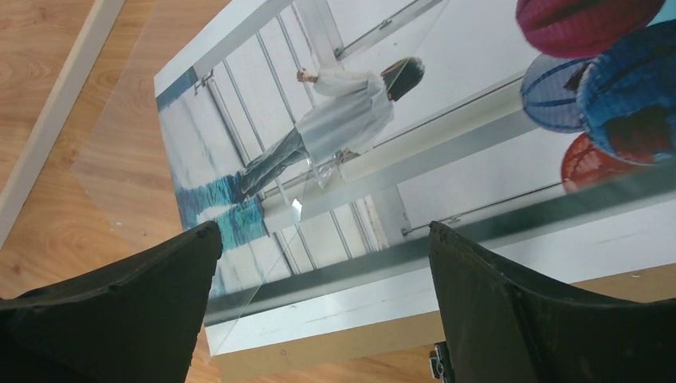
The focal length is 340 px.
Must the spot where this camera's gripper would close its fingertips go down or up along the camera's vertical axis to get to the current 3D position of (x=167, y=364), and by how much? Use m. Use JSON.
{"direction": "down", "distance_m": 0.035}

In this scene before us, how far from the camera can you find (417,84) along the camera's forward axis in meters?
0.219

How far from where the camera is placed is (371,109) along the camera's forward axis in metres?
0.236

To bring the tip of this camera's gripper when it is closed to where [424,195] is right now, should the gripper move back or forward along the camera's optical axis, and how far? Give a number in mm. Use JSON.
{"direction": "forward", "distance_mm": 66}

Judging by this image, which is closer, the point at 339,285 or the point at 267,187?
the point at 339,285

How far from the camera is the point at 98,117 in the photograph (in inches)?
16.18

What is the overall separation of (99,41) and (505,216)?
0.485m

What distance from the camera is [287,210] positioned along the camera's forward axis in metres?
0.273

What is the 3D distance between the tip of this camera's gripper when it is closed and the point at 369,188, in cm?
9.3

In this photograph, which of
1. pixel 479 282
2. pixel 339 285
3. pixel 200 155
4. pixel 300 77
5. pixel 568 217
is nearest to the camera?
pixel 479 282

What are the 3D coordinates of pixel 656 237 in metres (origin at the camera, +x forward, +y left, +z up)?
(0.155, -0.148, -0.022)

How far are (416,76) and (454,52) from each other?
0.086ft

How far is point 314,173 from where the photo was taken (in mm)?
260

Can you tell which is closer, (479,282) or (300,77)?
(479,282)

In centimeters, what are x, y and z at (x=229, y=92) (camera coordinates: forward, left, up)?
(31.0, 9.5, 8.8)

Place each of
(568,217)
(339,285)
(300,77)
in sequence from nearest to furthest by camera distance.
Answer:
1. (568,217)
2. (339,285)
3. (300,77)

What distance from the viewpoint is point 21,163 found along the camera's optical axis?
430mm

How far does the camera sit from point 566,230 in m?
0.174

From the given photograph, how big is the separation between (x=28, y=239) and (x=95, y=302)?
0.511 meters

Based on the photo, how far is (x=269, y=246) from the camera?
281 mm

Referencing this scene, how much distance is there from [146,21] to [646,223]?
1.582ft

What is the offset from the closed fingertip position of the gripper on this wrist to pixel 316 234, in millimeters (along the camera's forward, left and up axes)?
(108, 8, -15)

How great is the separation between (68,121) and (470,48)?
1.578 feet

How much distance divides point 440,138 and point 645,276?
0.119 metres

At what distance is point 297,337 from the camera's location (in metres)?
0.263

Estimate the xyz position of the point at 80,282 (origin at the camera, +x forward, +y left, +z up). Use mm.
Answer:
(83, 63, -23)

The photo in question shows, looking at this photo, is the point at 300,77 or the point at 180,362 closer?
the point at 180,362
